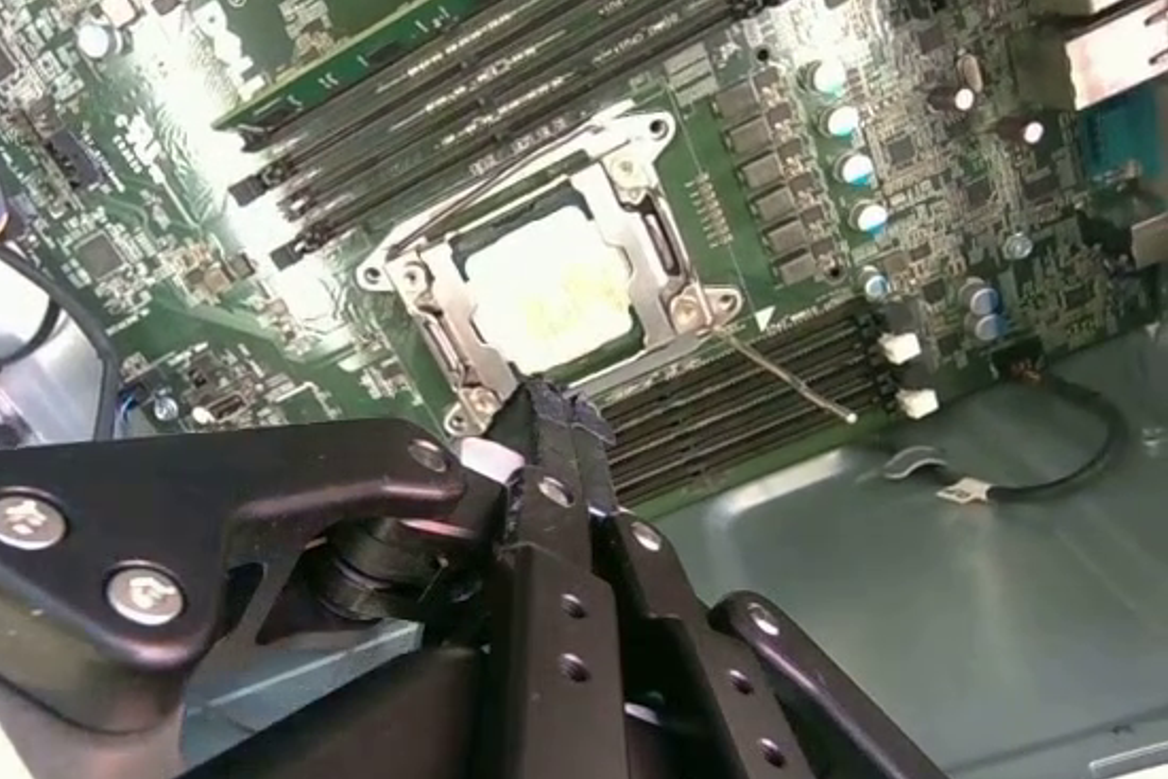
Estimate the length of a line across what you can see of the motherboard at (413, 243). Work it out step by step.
True span ~ 32.7 cm
Opposite edges: (11, 243), (1103, 243)
Apparent span = 1103 - 11 = 1092 px
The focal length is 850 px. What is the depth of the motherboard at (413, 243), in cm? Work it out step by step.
Distance from the camera = focal length * true span / apparent span = 850 * 32.7 / 1092 = 25.5 cm
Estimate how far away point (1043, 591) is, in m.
0.20
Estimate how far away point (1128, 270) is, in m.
0.24
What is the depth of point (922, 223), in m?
0.24
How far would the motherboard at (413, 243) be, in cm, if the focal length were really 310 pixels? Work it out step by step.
Distance from the camera = focal length * true span / apparent span = 310 * 32.7 / 1092 = 9.3 cm
